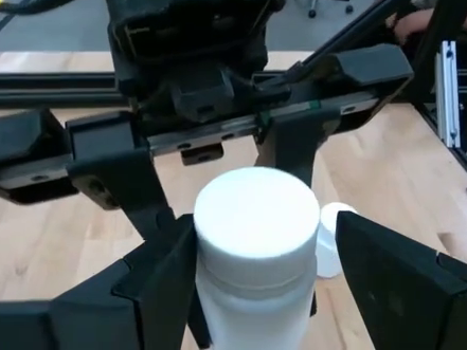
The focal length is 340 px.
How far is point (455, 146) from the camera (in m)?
0.487
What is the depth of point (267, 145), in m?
0.144
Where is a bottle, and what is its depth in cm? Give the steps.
Location: (256, 205)
Endpoints: (198, 258), (315, 258)
Apparent size = 315 - 198 = 117 px
True size ≈ 3.3 cm
Depth = focal length · true size / apparent size = 340 · 3.3 / 117 = 9.6 cm
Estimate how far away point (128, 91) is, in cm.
13.6
